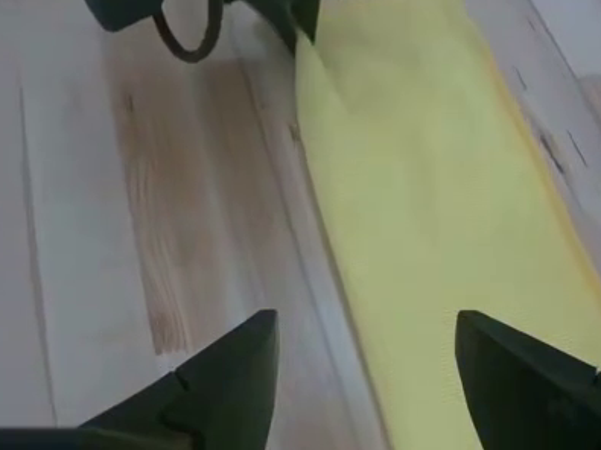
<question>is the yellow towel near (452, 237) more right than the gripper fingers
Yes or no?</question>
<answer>yes</answer>
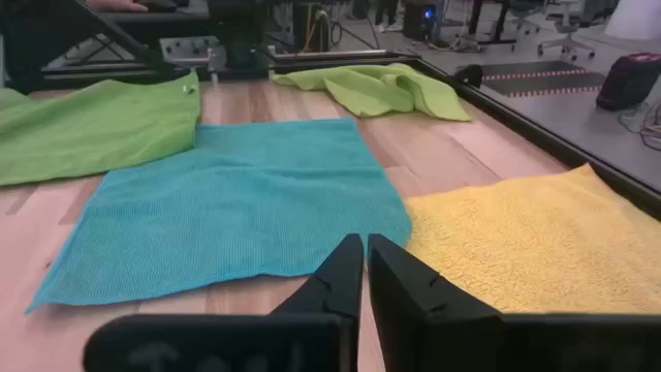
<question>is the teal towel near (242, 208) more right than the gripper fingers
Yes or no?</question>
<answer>no</answer>
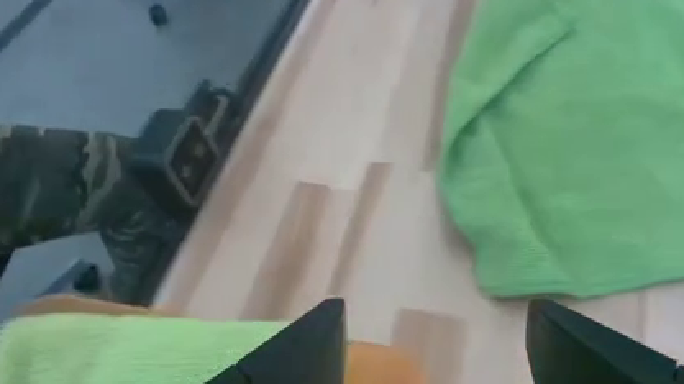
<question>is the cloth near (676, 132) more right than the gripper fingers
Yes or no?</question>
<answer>yes</answer>
